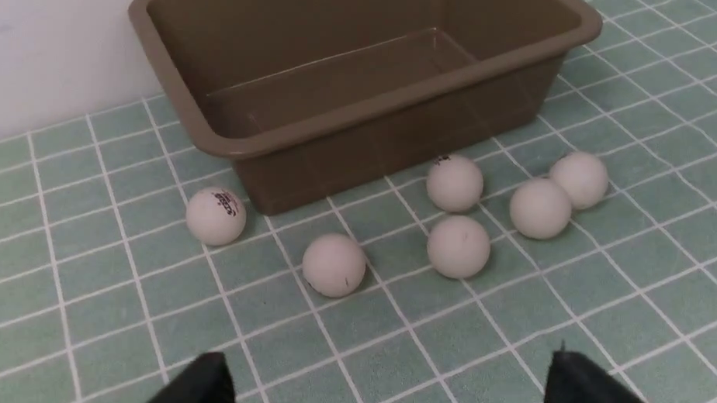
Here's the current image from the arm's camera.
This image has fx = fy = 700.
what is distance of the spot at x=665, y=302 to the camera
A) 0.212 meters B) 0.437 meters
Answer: B
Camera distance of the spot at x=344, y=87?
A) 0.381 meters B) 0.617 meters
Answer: B
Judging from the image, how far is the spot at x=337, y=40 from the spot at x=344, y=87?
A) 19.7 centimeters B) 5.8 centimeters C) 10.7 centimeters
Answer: B
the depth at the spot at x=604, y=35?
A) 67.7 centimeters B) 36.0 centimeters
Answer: A
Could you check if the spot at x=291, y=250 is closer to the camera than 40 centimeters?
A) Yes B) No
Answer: B
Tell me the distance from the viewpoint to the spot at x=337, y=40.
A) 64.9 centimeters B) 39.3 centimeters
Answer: A
